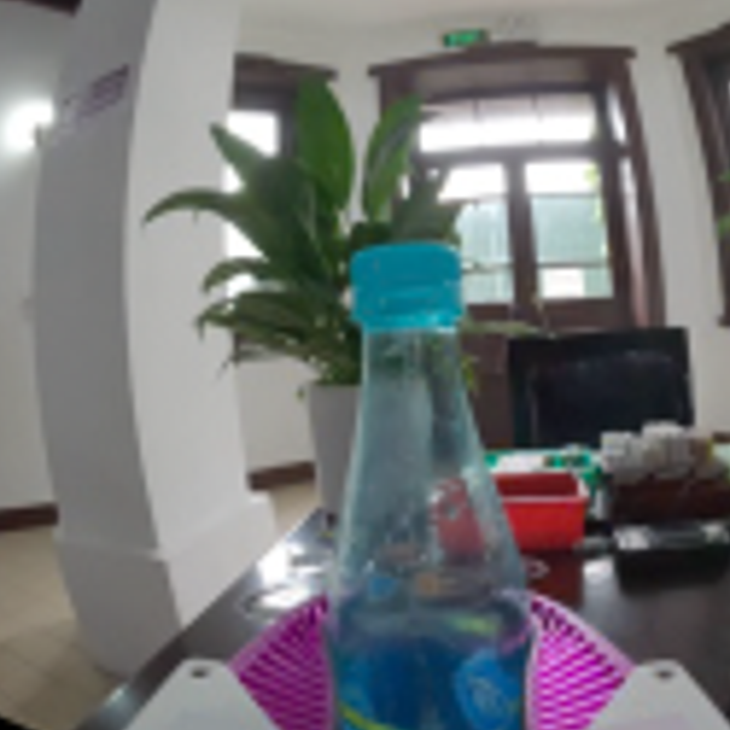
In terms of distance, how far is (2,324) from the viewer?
2411mm

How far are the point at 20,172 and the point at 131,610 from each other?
9.373 feet

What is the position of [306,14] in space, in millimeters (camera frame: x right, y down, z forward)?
(-541, -2687, 3214)

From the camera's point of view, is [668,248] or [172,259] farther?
[668,248]

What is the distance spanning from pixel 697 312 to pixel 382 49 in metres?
3.21

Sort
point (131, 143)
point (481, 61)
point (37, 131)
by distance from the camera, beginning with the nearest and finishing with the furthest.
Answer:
point (131, 143)
point (37, 131)
point (481, 61)

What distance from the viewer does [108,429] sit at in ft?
2.81

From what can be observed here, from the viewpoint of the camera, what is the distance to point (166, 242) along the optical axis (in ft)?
2.93

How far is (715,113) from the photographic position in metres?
2.71

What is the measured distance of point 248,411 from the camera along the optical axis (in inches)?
141.33

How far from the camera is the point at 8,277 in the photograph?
7.953 ft

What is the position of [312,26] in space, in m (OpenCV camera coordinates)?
(-0.507, -2.691, 3.387)

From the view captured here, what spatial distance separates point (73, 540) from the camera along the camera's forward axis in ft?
2.96

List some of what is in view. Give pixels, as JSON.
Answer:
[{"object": "light blue cap", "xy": [405, 289]}, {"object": "leafy potted plant", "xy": [312, 207]}, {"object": "window", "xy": [522, 195]}, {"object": "dark table", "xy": [651, 616]}, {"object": "white pillar", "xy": [189, 329]}]

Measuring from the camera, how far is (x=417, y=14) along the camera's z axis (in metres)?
3.28

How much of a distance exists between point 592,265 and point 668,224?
727mm

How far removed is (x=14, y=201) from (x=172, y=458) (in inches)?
104.18

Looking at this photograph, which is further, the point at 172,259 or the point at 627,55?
the point at 627,55
